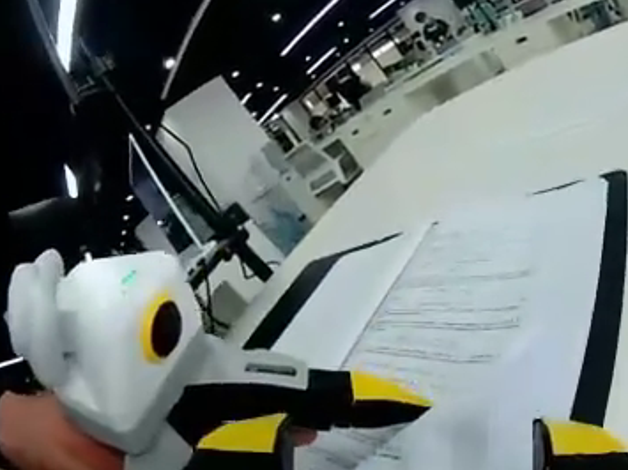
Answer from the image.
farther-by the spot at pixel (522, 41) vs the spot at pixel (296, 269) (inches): 43.2
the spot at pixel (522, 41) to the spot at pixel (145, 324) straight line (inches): 93.3
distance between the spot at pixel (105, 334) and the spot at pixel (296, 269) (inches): 21.3
